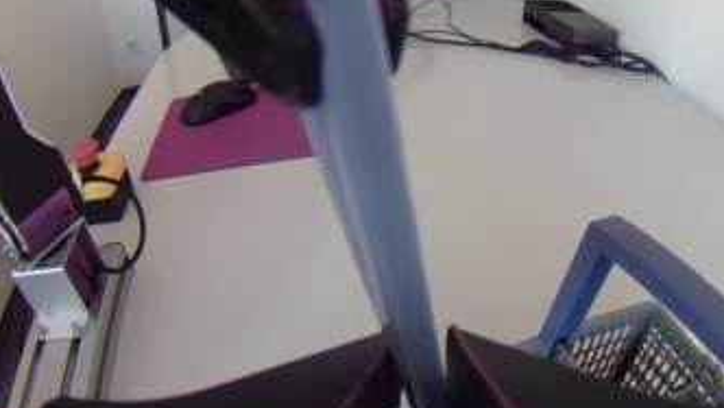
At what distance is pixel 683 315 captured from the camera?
13.4 cm

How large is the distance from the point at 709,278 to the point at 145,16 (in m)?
2.799

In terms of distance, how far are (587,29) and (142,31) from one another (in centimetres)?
241.7

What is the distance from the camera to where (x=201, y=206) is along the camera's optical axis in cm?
55.7

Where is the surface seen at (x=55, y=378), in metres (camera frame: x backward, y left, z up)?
(-0.324, 0.250, -0.135)

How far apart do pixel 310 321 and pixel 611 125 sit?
0.535m

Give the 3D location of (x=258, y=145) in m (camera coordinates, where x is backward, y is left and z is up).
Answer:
(-0.654, 0.140, 0.078)

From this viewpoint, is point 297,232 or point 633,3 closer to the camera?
point 297,232

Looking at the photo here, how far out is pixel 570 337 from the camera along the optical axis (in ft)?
0.781

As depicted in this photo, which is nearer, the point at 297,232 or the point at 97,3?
the point at 297,232

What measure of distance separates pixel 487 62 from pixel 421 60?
12.1cm

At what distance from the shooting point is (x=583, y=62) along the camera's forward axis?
864 millimetres

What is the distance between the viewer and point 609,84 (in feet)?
2.618

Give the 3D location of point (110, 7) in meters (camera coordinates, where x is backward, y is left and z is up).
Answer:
(-2.359, 1.435, 1.073)

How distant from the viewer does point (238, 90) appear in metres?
0.742

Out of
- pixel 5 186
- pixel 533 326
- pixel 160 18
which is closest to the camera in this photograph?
pixel 5 186

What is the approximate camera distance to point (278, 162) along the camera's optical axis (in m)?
0.620

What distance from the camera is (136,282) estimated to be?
0.461 meters

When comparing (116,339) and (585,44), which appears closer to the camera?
(116,339)

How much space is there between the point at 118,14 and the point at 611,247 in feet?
9.423

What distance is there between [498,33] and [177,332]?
0.902 meters

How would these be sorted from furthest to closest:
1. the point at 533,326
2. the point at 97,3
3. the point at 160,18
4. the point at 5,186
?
the point at 160,18 → the point at 97,3 → the point at 533,326 → the point at 5,186

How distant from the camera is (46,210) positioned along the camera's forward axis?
12.79 inches
